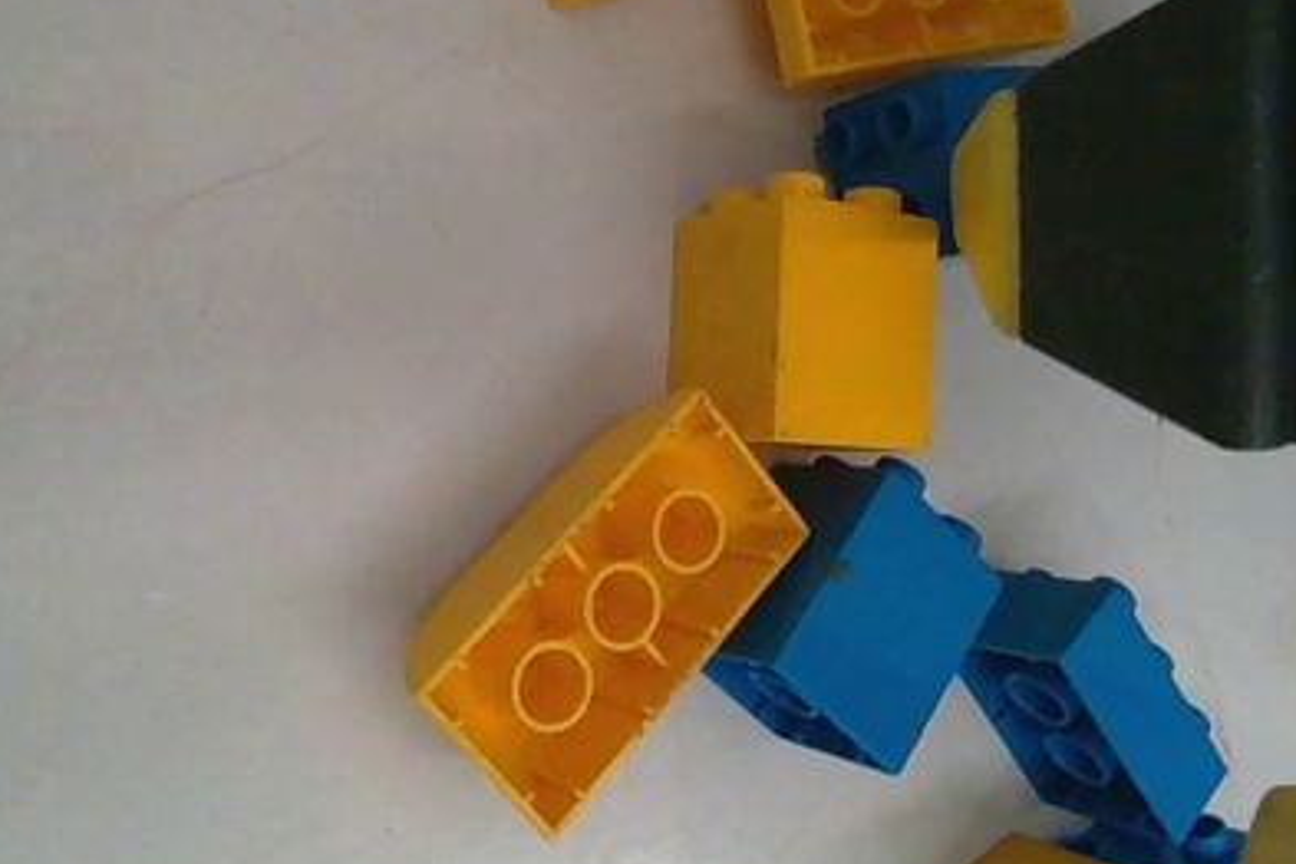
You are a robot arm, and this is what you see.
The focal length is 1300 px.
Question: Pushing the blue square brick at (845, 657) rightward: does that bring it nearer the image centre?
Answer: No.

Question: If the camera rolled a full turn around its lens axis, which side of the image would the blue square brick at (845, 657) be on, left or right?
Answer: Right.

